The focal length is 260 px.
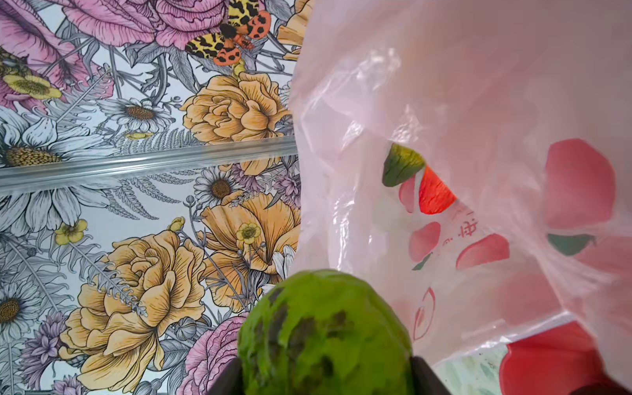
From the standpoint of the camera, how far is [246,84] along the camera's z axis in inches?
23.47

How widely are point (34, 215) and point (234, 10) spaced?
0.674 meters

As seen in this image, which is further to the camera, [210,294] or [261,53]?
[210,294]

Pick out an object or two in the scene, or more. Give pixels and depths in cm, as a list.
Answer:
- fruit [324, 360]: 6.8 cm

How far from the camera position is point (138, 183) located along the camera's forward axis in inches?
28.93

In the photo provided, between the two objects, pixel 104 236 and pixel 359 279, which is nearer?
pixel 359 279

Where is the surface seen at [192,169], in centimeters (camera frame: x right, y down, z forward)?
(-35.0, -7.0, 77.4)

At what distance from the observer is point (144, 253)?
68.4cm

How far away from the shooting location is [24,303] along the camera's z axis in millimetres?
606

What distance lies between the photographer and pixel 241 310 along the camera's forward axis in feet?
2.240

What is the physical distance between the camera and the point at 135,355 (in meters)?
0.611

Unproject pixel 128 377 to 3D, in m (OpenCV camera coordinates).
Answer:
(-0.434, 0.392, 0.595)

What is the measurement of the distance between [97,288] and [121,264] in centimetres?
6.9

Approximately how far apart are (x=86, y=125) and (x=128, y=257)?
0.966 feet

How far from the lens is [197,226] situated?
0.729 m

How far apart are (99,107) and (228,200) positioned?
1.071 feet

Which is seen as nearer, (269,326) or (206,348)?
(269,326)

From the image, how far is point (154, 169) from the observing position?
74.8 cm
